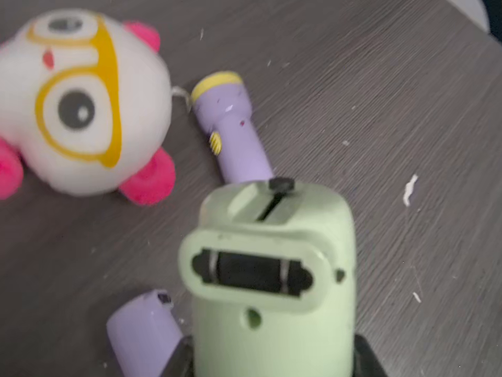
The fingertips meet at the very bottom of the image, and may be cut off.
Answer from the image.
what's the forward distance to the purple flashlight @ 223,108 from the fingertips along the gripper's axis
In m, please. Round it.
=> 0.20
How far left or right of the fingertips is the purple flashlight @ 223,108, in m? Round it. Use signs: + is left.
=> 0.03
